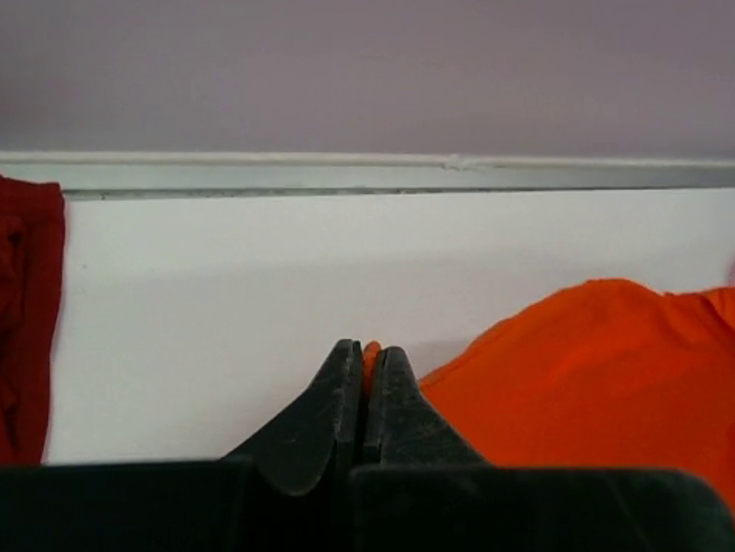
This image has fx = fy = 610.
(1) The spot at column 90, row 153 is how far from the camera (millimetres)?
Solution: 441
(2) Which object lies further away from the lens, the spot at column 3, row 490 or the spot at column 355, row 330?
Solution: spot at column 355, row 330
(3) The spot at column 292, row 484 or the spot at column 219, row 358: which one is nearer the camera?
Solution: spot at column 292, row 484
(4) distance from the spot at column 219, row 358 to the spot at column 137, row 310 (millimetres)?
Solution: 63
